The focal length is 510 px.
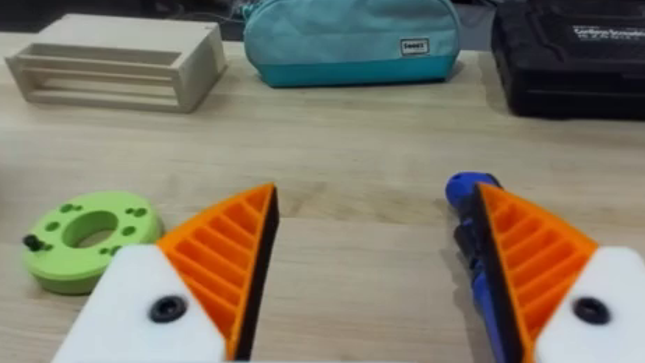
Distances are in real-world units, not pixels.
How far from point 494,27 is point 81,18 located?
47.7cm

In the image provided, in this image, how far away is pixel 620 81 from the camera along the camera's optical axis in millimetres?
459

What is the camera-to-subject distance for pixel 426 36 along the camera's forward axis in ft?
1.795

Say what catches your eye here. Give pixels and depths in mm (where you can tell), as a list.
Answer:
- lime-green holder (88, 235): 409 mm
- blue screwdriver (465, 186)

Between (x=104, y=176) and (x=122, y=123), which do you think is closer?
(x=104, y=176)

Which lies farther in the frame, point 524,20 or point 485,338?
point 524,20

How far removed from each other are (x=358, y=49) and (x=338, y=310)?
30.6cm

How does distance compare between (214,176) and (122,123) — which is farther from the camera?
(122,123)

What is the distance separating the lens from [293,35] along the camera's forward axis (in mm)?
545

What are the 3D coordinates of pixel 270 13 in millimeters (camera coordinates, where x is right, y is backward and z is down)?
(-55, -544, -178)

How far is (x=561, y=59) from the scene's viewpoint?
0.466 m

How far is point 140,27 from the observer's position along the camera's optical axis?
58.3 cm

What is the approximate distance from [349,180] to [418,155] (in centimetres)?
7.2

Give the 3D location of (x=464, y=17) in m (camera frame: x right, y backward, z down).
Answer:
(0.399, -1.402, -0.464)

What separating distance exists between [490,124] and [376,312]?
24.8 cm

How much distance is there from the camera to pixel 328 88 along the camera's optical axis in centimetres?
56.3

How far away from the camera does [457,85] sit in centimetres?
55.5

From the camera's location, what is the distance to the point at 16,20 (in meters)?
1.053
